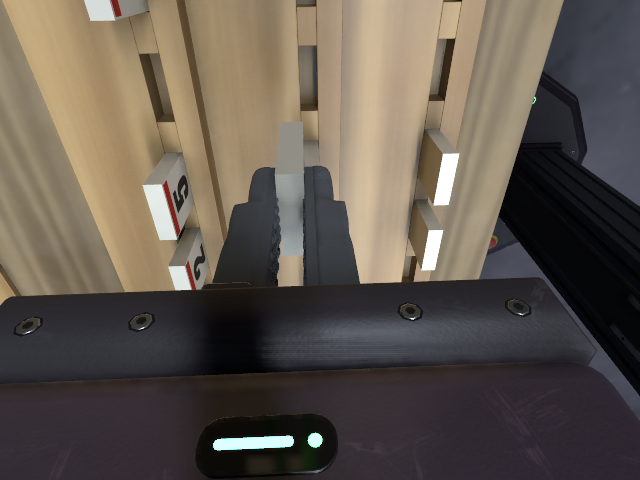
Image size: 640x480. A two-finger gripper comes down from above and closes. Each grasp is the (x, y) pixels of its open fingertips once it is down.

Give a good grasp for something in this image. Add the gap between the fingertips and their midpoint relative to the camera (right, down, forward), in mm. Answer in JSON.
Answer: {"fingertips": [[158, 143], [194, 226]], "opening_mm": 59, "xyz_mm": [-88, -32, 238]}

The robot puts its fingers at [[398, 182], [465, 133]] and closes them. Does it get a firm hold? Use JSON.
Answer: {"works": true}

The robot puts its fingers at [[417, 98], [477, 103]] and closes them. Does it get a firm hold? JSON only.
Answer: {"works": false, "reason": "misses"}

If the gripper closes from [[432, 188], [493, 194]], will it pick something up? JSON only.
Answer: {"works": false, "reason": "slips"}

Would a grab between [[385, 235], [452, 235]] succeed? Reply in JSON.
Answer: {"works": true}

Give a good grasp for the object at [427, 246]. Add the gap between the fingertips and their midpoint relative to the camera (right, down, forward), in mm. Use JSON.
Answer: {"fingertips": [[399, 228], [443, 227]], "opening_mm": 34, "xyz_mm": [79, -10, 299]}

